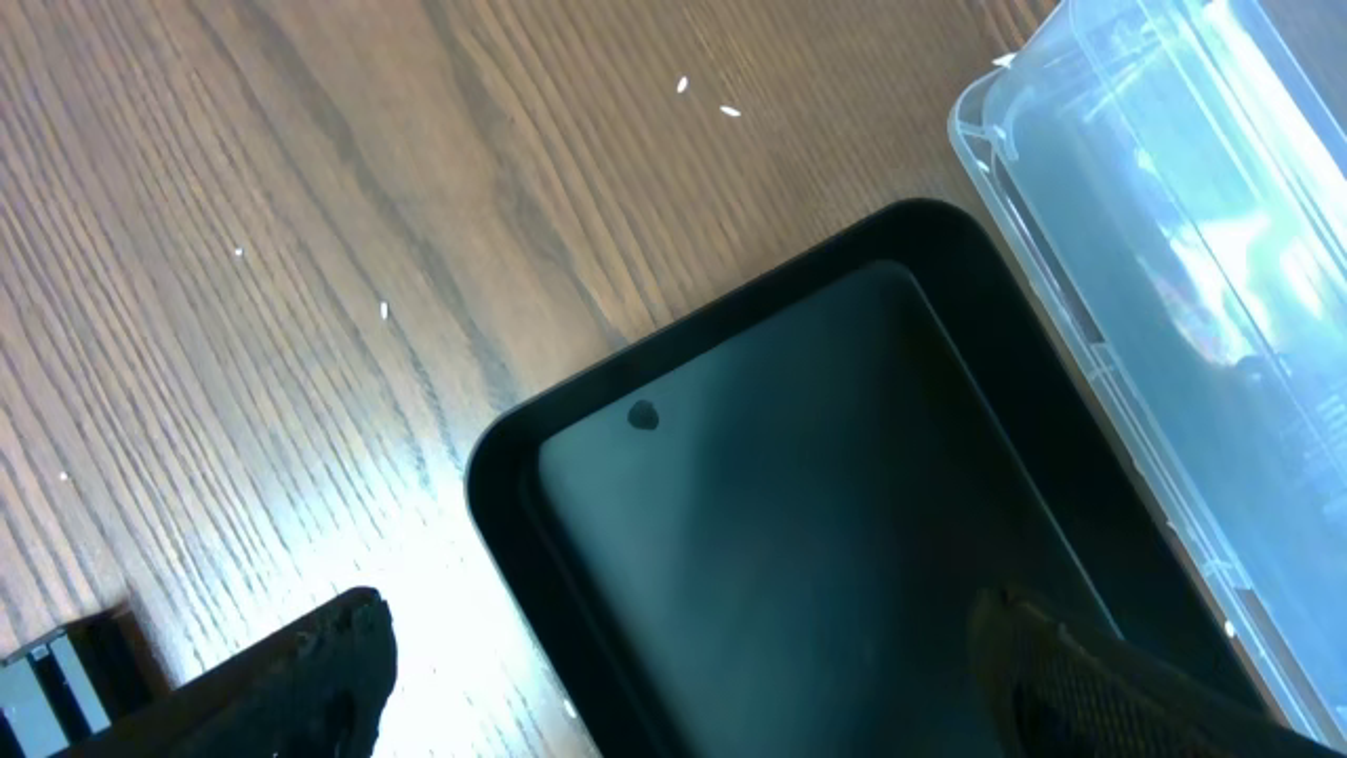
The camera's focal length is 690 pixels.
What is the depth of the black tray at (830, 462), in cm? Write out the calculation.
True size ≈ 19.7 cm
Edges: (586, 721), (1103, 442)
Apparent size = √((1103 - 586)² + (721 - 442)²) = 587 px
Distance = focal length · true size / apparent size = 690 · 19.7 / 587 = 23.2 cm
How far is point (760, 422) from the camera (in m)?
0.255
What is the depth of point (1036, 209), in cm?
26.9
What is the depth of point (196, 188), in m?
0.253
